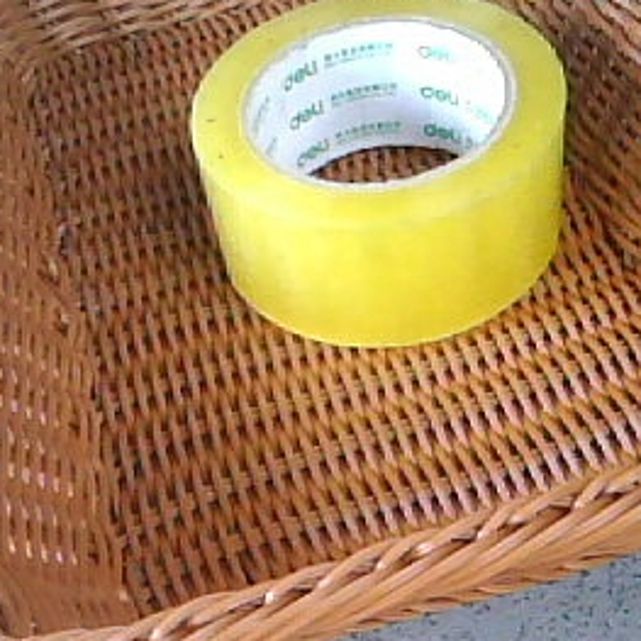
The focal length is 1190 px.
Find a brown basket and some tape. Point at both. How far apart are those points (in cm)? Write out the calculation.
Brown basket: at (157, 486), depth ≈ 32.9 cm
Tape: at (388, 264), depth ≈ 32.5 cm
Difference across the image ≈ 8.8 cm
Depth difference = 32.9 − 32.5 = 0.4 cm
Total distance = √(difference across the image² + depth difference²) = √(8.8² + 0.4²) = 8.8 cm
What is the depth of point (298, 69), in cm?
37.0
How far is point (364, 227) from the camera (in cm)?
31.6
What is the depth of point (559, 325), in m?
0.351
